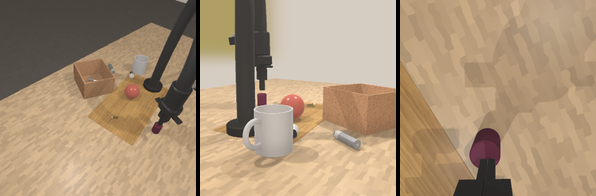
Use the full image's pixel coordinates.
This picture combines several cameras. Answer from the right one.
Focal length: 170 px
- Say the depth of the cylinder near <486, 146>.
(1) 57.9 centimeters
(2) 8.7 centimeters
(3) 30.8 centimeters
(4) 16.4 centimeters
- 4
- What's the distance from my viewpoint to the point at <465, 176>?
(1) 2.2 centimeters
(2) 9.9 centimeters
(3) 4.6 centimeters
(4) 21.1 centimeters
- 4
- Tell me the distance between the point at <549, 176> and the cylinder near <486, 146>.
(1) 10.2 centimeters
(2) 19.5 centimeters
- 1
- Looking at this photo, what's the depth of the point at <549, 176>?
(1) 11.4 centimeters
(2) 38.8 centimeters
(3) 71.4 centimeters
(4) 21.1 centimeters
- 4
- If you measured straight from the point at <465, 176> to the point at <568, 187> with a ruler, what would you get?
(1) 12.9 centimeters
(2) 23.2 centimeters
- 1
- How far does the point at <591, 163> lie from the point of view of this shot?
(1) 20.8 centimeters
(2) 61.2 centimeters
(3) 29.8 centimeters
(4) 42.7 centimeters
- 1
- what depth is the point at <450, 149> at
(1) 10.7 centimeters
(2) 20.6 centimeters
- 2
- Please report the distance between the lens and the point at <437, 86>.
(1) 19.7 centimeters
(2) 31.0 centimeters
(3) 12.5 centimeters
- 1
